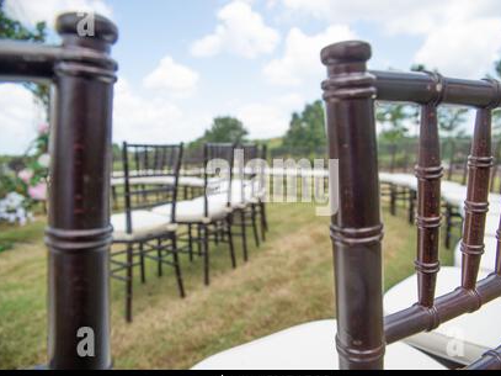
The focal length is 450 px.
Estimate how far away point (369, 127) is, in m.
0.411
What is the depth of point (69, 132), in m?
0.387
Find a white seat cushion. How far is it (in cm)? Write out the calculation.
Pixel: (305, 351)
Edge pixels: (197, 364), (441, 366)
Size in pixels = √((441 - 197)² + (366 - 364)²) = 244 px
Physical size ≈ 33.3 cm
Distance from the camera = focal length × physical size / size in pixels = 450 × 33.3 / 244 = 61.4 cm
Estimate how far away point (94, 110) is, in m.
0.388
